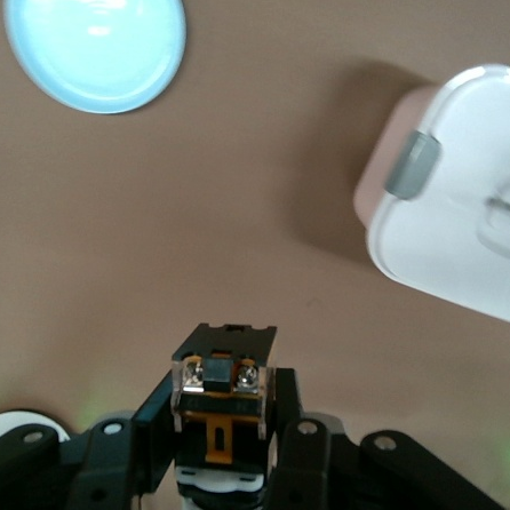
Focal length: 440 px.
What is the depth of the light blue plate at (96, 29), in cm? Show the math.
True size ~ 18.9 cm
Opposite edges: (8, 37), (184, 37)
Size in the image = 184 - 8 = 176 px
Depth = focal length * true size / size in the image = 440 * 18.9 / 176 = 47.2 cm
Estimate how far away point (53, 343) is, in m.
0.64
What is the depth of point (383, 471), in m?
0.10
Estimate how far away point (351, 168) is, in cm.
59.3
